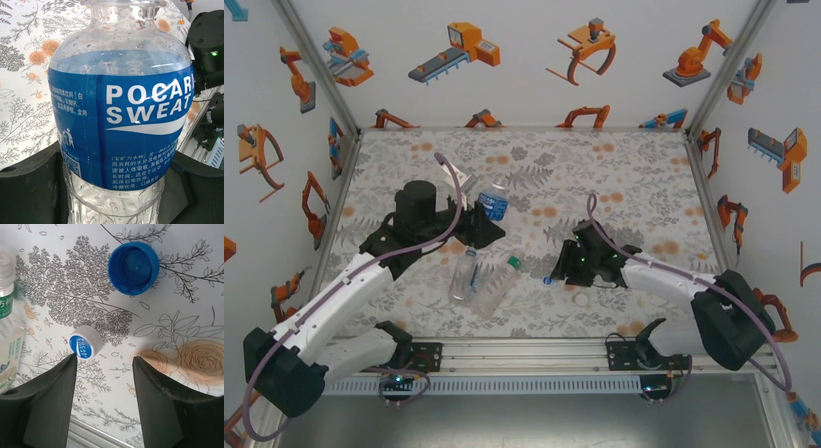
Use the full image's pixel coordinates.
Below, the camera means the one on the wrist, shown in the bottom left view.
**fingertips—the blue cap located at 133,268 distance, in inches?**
The gap from the gripper tips to the blue cap located at 133,268 is around 2.8 in.

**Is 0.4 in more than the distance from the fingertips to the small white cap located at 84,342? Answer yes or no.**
no

